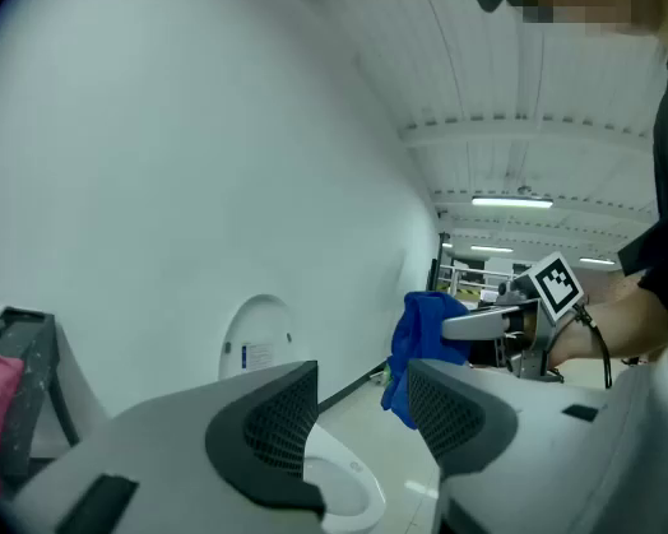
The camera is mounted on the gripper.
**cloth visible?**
yes

